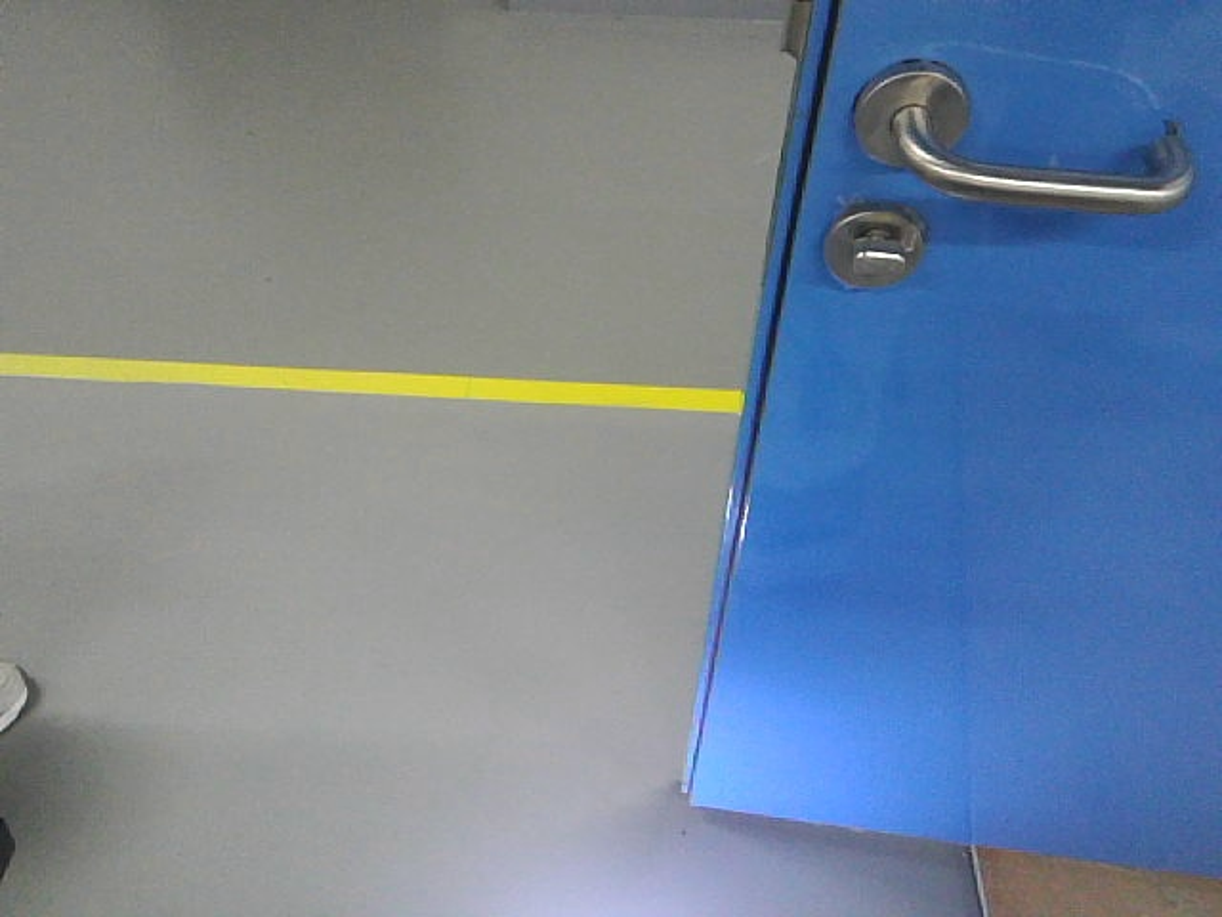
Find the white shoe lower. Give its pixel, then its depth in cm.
(14, 688), 132.2 cm
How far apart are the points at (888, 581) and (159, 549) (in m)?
1.255
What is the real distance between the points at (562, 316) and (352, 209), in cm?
58.4
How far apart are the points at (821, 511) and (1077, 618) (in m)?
0.251
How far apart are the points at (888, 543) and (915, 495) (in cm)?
6.0
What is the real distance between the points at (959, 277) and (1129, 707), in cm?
55.3
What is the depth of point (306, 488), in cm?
162.3
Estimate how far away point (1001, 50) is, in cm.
43.9
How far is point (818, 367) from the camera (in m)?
0.602
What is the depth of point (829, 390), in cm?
61.8
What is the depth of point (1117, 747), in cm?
94.3
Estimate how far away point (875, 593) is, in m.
0.794
